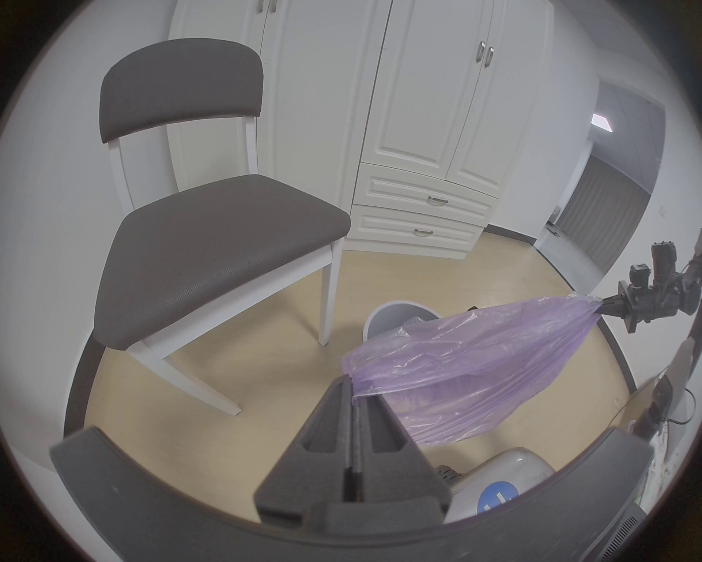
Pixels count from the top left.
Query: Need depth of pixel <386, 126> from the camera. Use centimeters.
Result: 57.9 centimeters
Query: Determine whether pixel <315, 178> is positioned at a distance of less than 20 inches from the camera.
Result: no
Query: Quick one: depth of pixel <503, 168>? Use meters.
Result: 0.690 meters
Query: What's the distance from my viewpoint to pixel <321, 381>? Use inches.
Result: 20.2 inches
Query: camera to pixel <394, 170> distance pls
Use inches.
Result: 27.5 inches
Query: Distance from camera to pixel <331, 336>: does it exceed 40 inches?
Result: no
